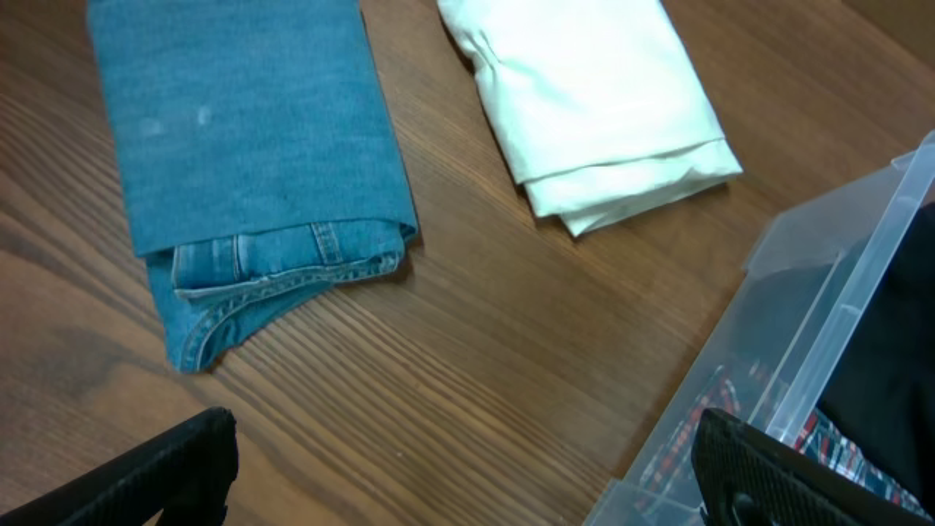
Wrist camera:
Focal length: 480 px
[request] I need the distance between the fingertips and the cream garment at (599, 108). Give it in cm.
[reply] 31
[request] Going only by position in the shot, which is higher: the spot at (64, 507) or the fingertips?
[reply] the fingertips
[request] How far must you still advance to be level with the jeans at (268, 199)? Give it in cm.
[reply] 21
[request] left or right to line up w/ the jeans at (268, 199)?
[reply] left
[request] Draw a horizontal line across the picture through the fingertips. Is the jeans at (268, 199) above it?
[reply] yes
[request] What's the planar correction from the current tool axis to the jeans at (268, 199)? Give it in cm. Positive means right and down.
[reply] (-12, 2)
